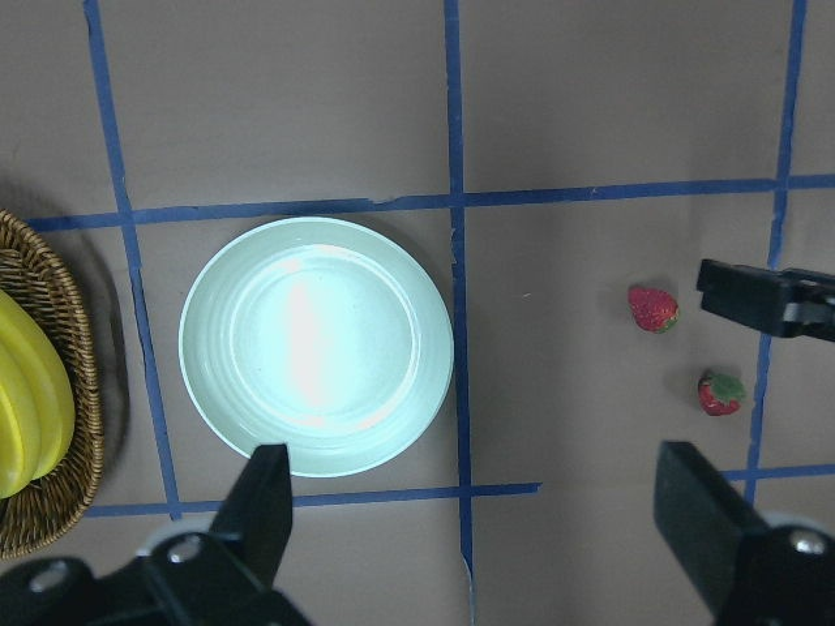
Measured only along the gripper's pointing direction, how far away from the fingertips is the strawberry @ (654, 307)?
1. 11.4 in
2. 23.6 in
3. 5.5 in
1
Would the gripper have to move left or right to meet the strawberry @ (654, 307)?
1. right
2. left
1
